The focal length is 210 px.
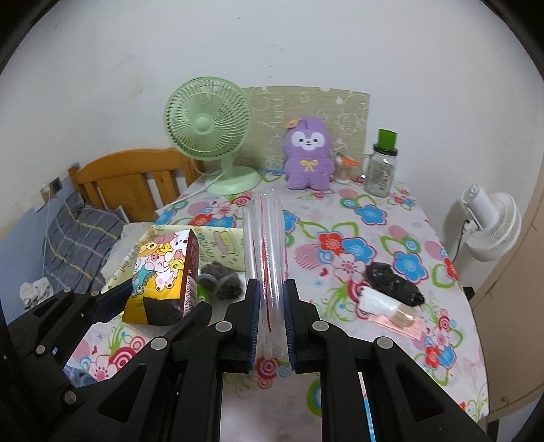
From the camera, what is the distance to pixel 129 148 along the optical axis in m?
0.70

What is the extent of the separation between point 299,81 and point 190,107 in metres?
0.33

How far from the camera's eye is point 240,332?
76mm

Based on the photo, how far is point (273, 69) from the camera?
0.48 metres

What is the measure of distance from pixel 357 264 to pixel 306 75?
0.54 m

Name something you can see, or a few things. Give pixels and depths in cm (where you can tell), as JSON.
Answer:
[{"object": "green cap", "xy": [387, 139], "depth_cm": 44.0}, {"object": "purple plush toy", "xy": [307, 156], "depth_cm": 53.0}, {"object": "clear plastic zip bag", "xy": [265, 238]}, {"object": "green fan", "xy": [211, 135], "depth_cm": 43.0}, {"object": "small white-and-pink packet", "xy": [388, 309], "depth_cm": 25.2}, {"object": "flowered tablecloth", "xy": [367, 245], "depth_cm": 38.8}]

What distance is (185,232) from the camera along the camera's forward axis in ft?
0.48

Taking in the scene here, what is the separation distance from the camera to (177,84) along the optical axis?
0.53 m

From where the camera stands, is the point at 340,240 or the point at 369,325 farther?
the point at 340,240

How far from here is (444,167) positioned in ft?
1.78

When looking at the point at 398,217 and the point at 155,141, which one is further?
the point at 155,141

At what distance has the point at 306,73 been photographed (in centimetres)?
47.9

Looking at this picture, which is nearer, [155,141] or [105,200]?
[155,141]

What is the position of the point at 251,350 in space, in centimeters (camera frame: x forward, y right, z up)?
(7.1, -0.7, -4.4)

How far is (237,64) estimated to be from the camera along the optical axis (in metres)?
0.48

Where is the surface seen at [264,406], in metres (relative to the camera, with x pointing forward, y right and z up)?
(0.182, -0.007, -0.203)

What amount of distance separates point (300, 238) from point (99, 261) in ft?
2.70

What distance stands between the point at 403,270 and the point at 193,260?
0.36 meters
